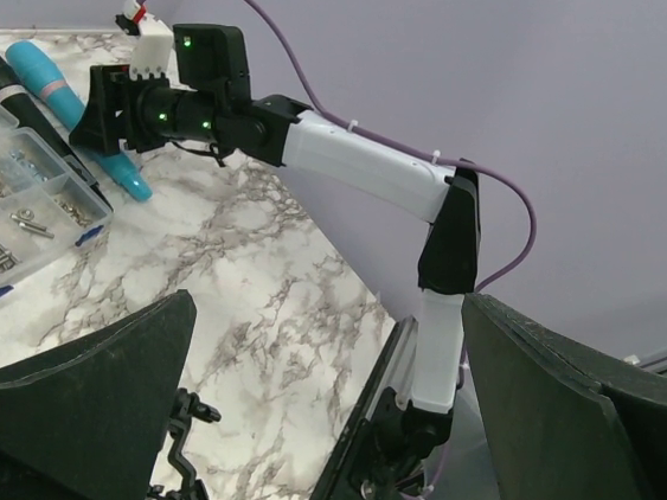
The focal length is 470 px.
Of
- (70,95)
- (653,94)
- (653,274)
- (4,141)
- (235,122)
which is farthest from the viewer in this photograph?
(653,274)

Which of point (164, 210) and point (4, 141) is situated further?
point (164, 210)

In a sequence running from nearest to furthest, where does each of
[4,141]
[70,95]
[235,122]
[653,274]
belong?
[235,122], [4,141], [70,95], [653,274]

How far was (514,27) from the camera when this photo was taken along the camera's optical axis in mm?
677

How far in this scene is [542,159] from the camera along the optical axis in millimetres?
739

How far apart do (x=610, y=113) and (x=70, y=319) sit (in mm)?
765

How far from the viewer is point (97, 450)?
92mm

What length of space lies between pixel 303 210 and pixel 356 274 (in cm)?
16.3

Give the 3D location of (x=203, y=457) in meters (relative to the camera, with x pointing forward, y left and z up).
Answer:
(0.510, 0.142, -0.227)

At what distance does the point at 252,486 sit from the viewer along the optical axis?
53.3 cm

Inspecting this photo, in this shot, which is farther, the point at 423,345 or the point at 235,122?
the point at 423,345

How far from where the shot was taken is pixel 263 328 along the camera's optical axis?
67.0 cm

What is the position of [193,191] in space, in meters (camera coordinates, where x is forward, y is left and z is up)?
(0.711, 0.212, 0.089)

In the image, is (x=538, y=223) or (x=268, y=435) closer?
(x=268, y=435)

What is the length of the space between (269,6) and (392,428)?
0.723 metres

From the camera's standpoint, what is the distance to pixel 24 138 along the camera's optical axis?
1.722 ft

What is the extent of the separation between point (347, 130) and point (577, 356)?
1.403 ft

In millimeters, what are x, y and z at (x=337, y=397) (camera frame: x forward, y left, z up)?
(703, -6, -223)

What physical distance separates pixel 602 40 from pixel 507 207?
284 mm

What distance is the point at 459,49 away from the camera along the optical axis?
718 mm

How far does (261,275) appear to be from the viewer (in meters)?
0.721

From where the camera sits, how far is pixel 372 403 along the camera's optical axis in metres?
0.745

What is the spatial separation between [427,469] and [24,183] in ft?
2.276
